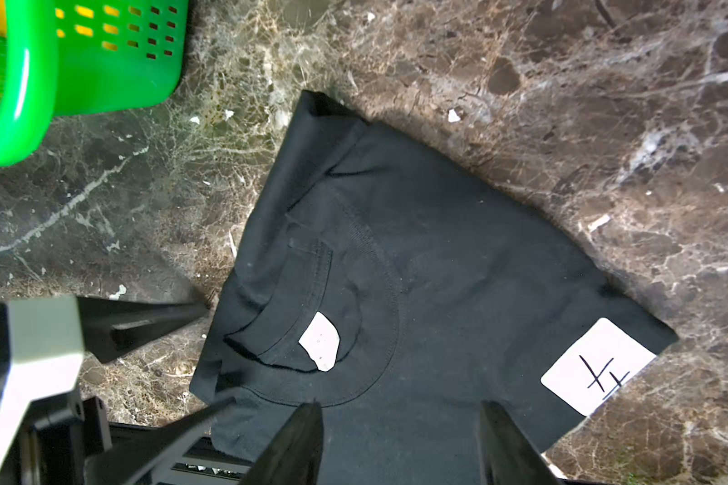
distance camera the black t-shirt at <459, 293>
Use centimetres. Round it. 18 centimetres.
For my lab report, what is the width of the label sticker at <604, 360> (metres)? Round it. 0.03 metres.
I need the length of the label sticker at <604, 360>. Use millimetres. 49 millimetres.
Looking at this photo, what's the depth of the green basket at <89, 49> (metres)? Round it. 0.15 metres.
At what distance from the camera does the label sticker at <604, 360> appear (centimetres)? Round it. 17 centimetres.
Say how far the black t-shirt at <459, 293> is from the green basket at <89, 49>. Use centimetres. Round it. 22 centimetres.
